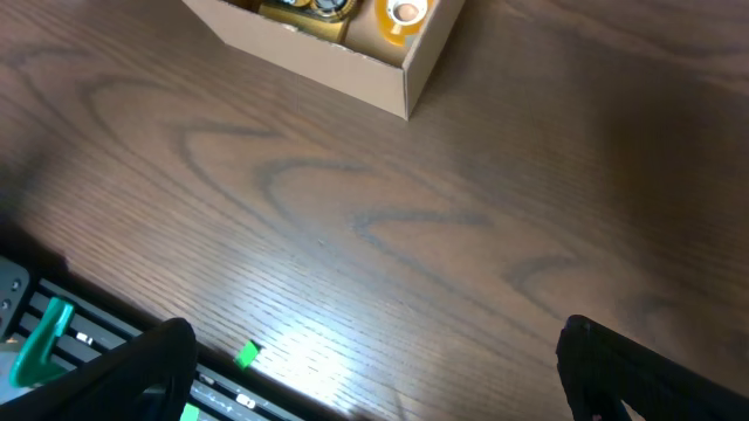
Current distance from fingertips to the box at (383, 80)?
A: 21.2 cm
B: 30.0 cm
A
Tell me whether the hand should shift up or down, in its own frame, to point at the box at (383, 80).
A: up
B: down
A
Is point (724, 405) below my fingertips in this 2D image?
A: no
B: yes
B
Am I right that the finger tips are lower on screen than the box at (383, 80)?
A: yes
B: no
A
